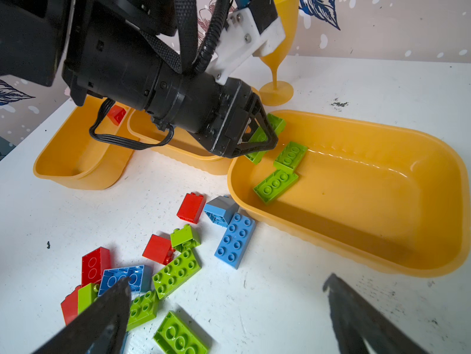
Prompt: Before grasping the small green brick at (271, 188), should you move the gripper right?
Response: Yes

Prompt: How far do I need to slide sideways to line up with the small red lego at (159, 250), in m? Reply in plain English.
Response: The lateral move that lines the hand up with the small red lego at (159, 250) is 0.101 meters left.

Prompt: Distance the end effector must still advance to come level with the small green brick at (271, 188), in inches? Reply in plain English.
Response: Along the tool axis, the small green brick at (271, 188) sits beyond the tool tip by 7.6 inches.

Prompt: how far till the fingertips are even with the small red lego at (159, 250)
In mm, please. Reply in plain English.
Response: In the pointing direction, the distance still to close between the jaws and the small red lego at (159, 250) is 152 millimeters.

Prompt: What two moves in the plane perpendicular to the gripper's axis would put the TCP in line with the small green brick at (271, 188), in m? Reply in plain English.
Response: To center the small green brick at (271, 188) on the tool axis, the gripper moves 0.064 meters right and 0.066 meters down.

